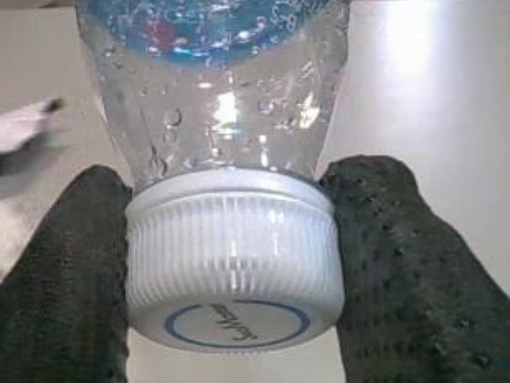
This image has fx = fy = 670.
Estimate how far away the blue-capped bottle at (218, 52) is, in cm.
11.7
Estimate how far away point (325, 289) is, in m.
0.082
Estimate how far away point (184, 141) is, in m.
0.097
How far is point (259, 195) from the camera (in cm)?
8.3
